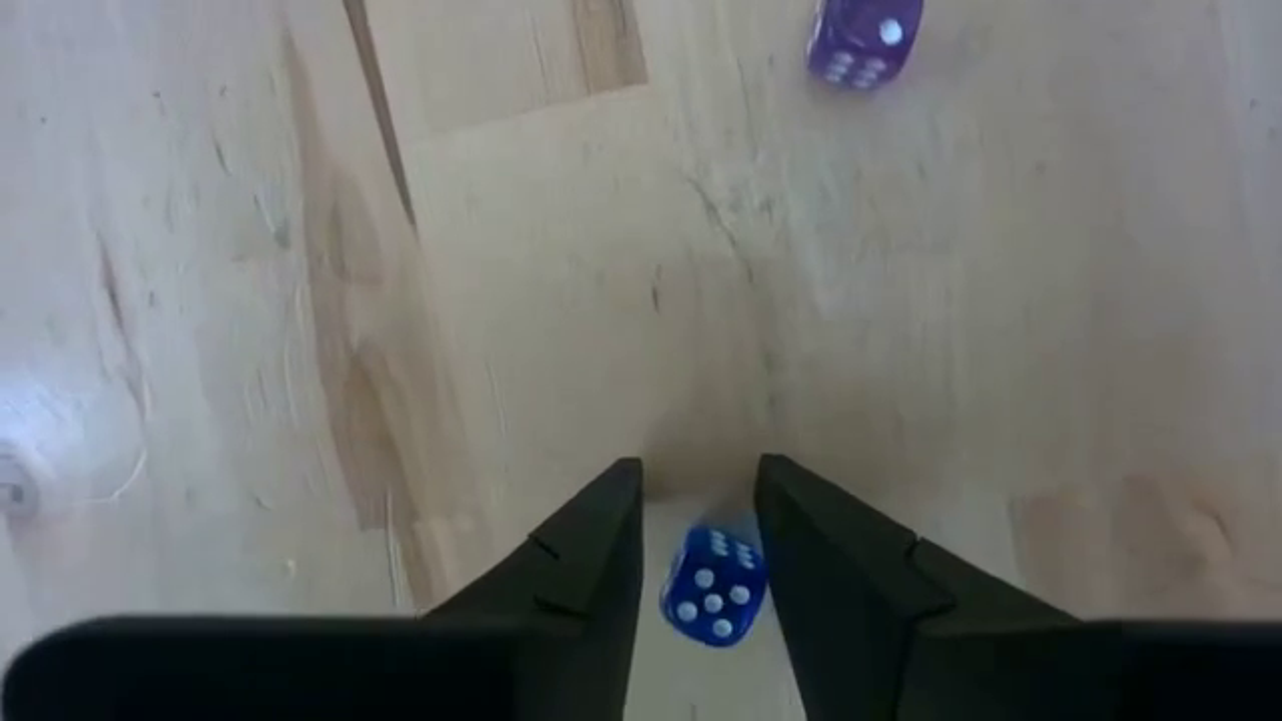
How much jaw opening does the small blue die @ <714, 589> require?
=> The width of the small blue die @ <714, 589> is 15 mm.
Between the tiny purple die @ <866, 29> and the small blue die @ <714, 589>, what's the distance?
=> The straight-line distance between the tiny purple die @ <866, 29> and the small blue die @ <714, 589> is 87 mm.
